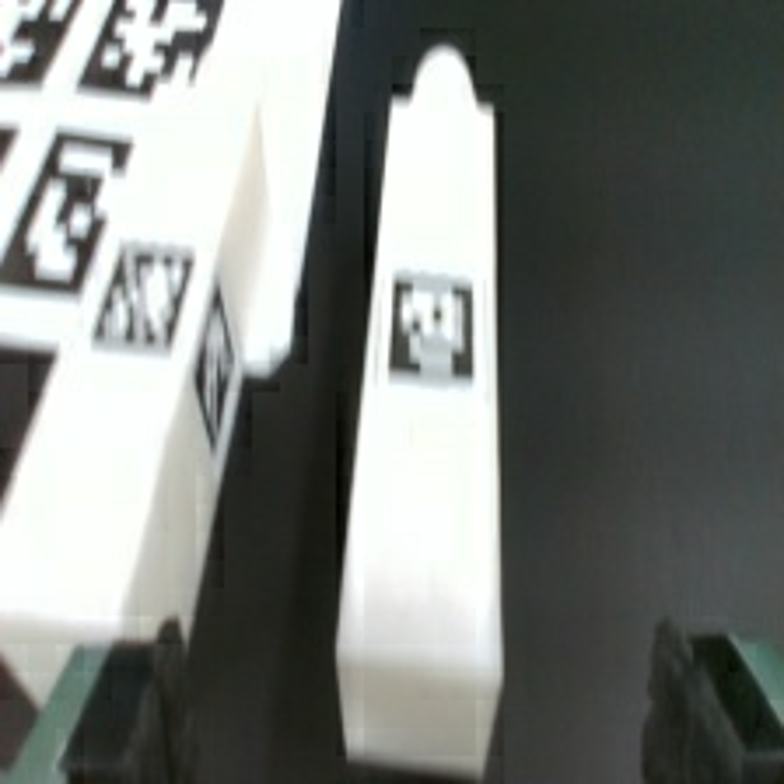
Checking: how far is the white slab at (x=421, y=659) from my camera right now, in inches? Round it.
Approx. 4 in
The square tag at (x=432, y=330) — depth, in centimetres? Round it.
Approx. 13 cm
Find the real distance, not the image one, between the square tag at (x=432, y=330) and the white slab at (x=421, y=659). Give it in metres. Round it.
Approx. 0.05 m
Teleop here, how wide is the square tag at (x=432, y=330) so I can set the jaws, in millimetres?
Approx. 18 mm
